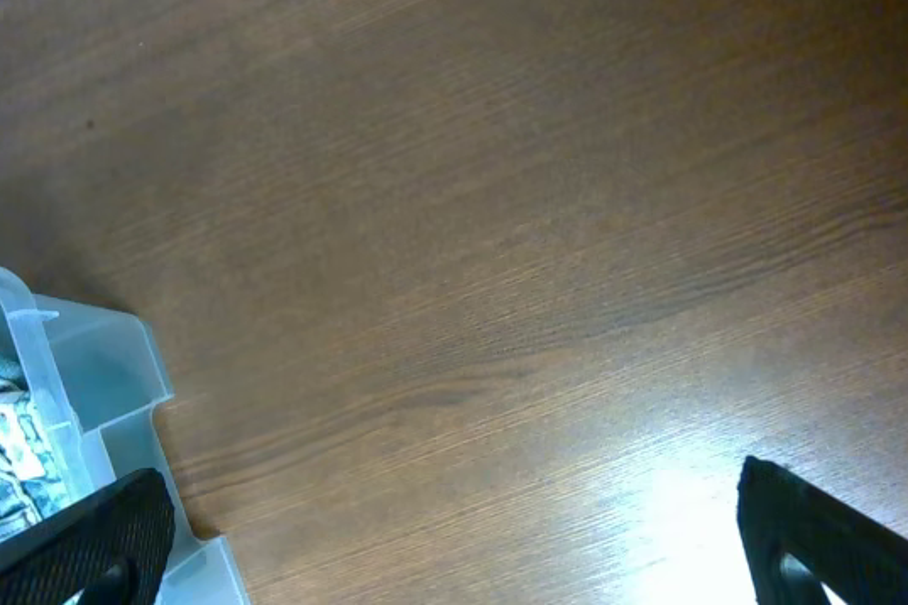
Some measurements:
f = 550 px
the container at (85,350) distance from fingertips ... 0.275 metres.
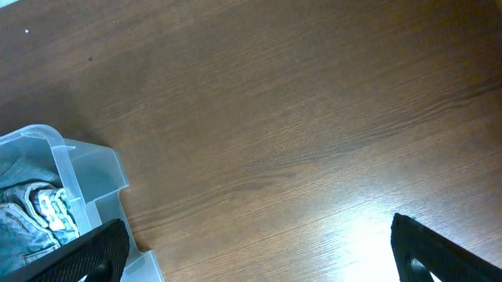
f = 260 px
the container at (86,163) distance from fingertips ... 0.272 metres.
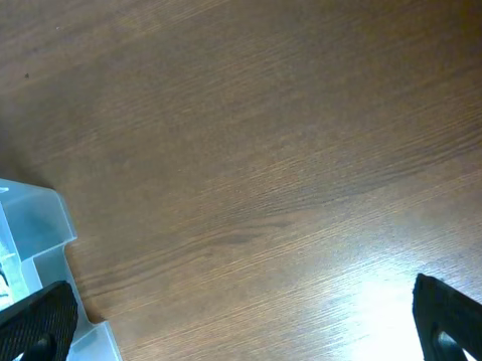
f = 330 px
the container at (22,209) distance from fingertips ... 0.271 metres.
